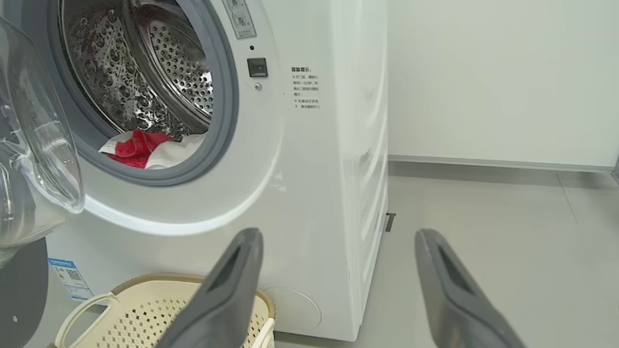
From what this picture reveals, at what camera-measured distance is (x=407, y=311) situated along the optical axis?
68.2 centimetres

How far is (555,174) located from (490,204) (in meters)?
0.271

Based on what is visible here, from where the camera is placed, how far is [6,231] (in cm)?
34.5

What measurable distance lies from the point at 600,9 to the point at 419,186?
0.549 m

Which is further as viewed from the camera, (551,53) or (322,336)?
(551,53)

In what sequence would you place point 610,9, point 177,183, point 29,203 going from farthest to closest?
point 610,9
point 177,183
point 29,203

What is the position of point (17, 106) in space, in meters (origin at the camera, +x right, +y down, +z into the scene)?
(-0.281, -0.064, 0.394)

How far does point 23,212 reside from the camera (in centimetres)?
35.5

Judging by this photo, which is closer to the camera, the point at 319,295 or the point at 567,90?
the point at 319,295

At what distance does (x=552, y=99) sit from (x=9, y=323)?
1.059m

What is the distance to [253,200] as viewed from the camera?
52.6cm

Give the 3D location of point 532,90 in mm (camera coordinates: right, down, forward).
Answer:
(517, -191, 918)

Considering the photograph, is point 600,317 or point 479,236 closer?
point 600,317

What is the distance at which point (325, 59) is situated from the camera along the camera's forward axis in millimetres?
430

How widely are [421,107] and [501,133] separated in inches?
8.23

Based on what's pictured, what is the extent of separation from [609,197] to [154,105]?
1.069 meters

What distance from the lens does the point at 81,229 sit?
0.647 m

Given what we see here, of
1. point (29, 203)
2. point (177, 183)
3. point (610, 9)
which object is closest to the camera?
point (29, 203)

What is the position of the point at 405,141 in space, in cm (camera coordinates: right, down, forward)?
(25.5, -8.6, 105.1)

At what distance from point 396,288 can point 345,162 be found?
0.373m

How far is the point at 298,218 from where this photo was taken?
1.709ft

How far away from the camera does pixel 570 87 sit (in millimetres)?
893

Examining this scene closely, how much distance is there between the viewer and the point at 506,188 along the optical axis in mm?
1051
